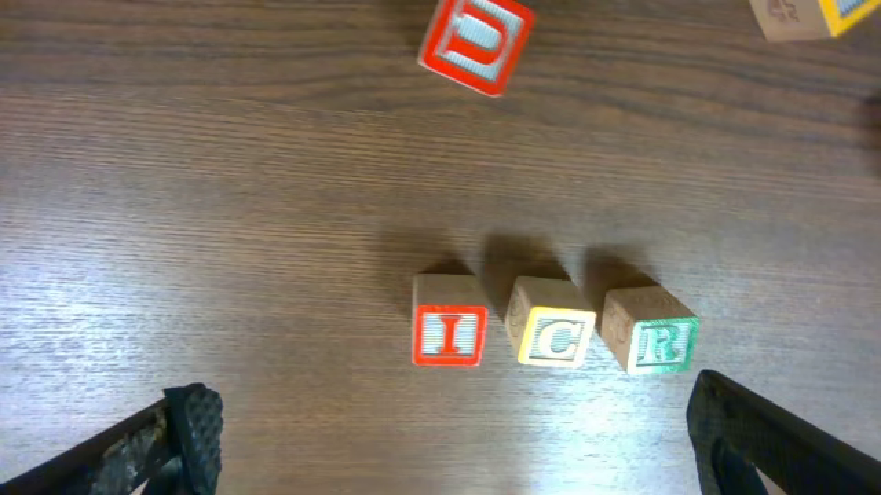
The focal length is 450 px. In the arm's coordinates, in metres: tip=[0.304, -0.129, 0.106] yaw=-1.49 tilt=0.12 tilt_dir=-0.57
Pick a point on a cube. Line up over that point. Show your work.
Cube: at (450, 304)
Going straight down, the gripper lands at: (420, 231)
Error right in the picture: about 0.011 m
Error up in the picture: about -0.023 m
Picture right, in the arm's axes = (cos(yaw), sin(yaw)) = (cos(-1.49), sin(-1.49)) = (0.081, -0.997)
Picture up, in the arm's axes = (-sin(yaw), cos(yaw)) = (0.997, 0.081)
Move = error right * picture right + error up * picture up = 0.011 * (0.081, -0.997) + (-0.023) * (0.997, 0.081) = (-0.022, -0.013) m
Goal = tip + move = (0.304, -0.129) + (-0.022, -0.013) = (0.282, -0.142) m
Length of the move = sqrt((-0.022)^2 + (-0.013)^2) = 0.026 m
Already lined up (within 0.02 m)? 0.026 >= 0.02, so no
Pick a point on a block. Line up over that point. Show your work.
Block: at (552, 316)
Going straight down, the gripper lands at: (420, 231)
Error right in the picture: about 0.056 m
Error up in the picture: about -0.030 m
Picture right, in the arm's axes = (cos(yaw), sin(yaw)) = (cos(-1.49), sin(-1.49)) = (0.081, -0.997)
Picture up, in the arm's axes = (-sin(yaw), cos(yaw)) = (0.997, 0.081)
Move = error right * picture right + error up * picture up = 0.056 * (0.081, -0.997) + (-0.030) * (0.997, 0.081) = (-0.025, -0.058) m
Goal = tip + move = (0.304, -0.129) + (-0.025, -0.058) = (0.279, -0.187) m
Length of the move = sqrt((-0.025)^2 + (-0.058)^2) = 0.063 m
Already lined up (within 0.02 m)? 0.063 >= 0.02, so no
